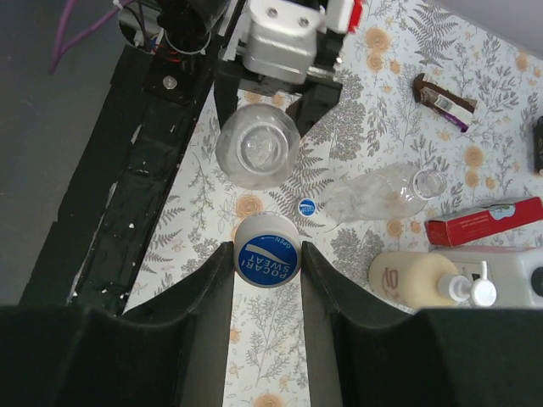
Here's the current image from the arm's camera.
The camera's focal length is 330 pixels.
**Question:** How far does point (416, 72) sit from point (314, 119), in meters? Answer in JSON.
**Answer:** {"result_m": 0.385}

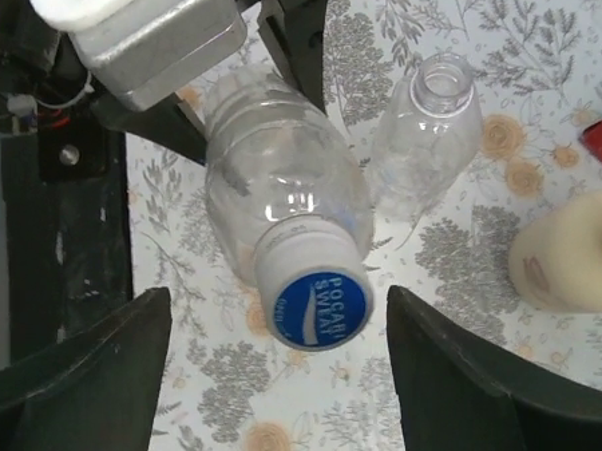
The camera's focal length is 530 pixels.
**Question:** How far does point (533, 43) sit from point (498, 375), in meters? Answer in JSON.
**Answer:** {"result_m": 0.455}

